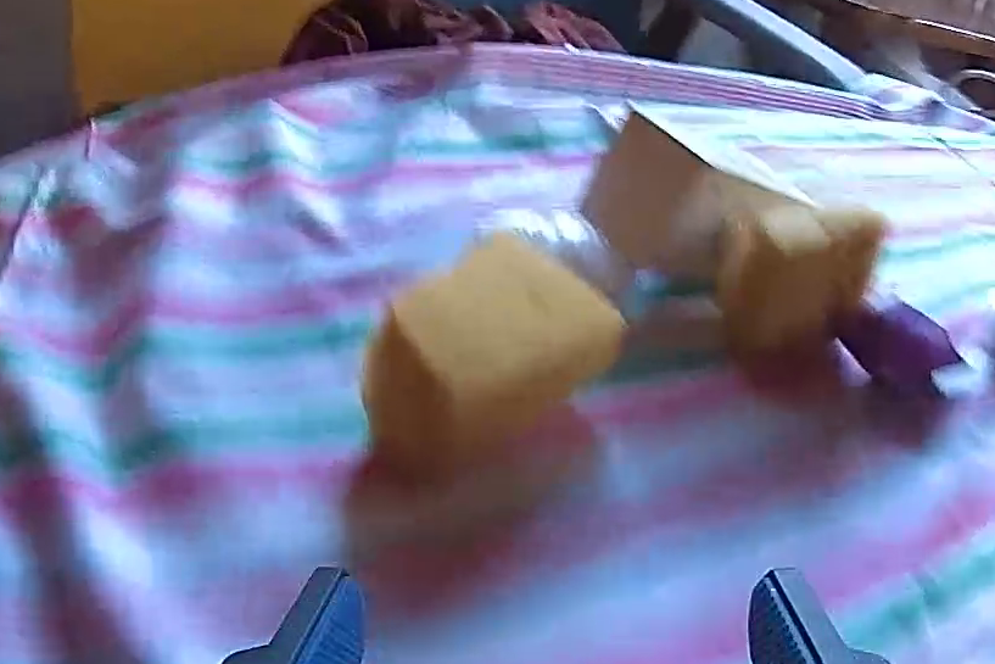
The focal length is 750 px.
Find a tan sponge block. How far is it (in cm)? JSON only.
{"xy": [493, 339], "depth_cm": 22.2}
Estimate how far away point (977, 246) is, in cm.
43.8
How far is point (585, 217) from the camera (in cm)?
30.8
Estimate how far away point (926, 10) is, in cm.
102.3
